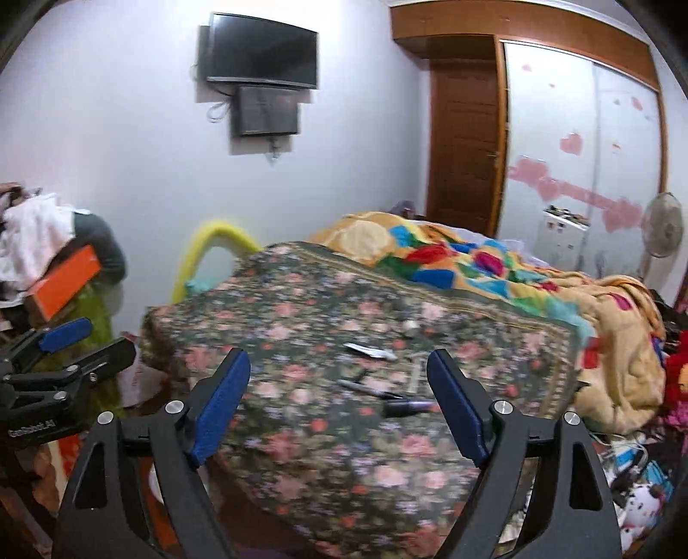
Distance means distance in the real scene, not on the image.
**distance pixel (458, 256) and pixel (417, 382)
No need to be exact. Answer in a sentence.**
The actual distance between pixel (458, 256) and pixel (417, 382) is close to 626 millimetres.

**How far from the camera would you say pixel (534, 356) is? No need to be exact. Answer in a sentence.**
Pixel (534, 356) lies at roughly 430 millimetres from the camera.

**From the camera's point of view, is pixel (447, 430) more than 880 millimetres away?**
No.

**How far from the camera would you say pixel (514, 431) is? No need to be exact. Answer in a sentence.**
From the viewpoint of this photo, pixel (514, 431) is 59 millimetres away.

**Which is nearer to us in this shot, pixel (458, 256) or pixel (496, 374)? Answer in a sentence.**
Looking at pixel (458, 256) and pixel (496, 374), what sits nearer the lens is pixel (496, 374).

